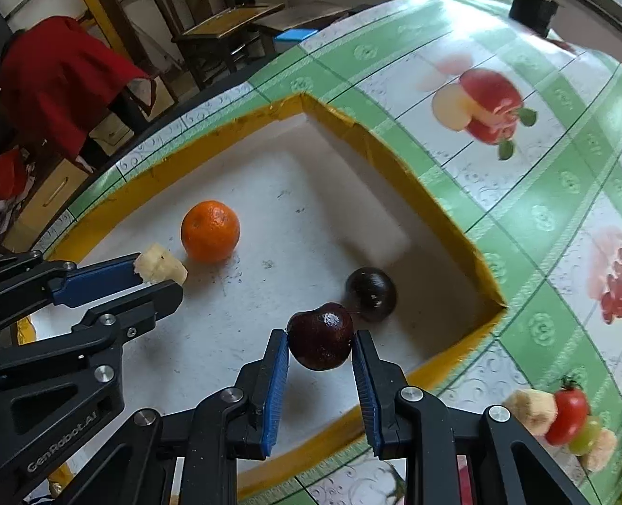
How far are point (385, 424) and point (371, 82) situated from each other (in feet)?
0.76

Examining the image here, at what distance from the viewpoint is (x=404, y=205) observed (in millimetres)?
152

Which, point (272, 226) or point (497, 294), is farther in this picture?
point (272, 226)

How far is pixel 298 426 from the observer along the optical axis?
13.3 centimetres

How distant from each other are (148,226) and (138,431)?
170mm

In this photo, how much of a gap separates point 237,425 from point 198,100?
11.73 inches

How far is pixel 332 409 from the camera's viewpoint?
0.443 feet

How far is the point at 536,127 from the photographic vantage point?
0.17 m

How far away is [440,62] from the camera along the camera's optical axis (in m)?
0.19

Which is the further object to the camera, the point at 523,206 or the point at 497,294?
the point at 523,206

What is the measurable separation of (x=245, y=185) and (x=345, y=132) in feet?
0.25

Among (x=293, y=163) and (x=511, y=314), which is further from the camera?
(x=293, y=163)

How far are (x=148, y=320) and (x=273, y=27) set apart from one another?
122.5cm

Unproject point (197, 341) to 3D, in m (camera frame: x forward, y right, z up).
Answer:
(0.159, -0.067, -0.052)

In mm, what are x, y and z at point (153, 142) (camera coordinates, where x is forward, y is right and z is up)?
(208, -133, 94)

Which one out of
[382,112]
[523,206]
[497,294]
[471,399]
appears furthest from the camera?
[382,112]

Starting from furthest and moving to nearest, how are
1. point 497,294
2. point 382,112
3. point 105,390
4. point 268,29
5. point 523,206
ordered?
1. point 268,29
2. point 382,112
3. point 523,206
4. point 497,294
5. point 105,390

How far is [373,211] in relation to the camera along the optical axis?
0.17 metres

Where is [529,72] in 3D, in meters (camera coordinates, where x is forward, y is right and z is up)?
(0.173, 0.199, 0.170)

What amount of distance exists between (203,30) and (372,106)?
135.2cm

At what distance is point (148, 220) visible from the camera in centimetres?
19.4

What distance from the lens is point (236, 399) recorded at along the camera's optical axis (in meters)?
0.07

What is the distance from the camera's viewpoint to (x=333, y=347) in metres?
0.12
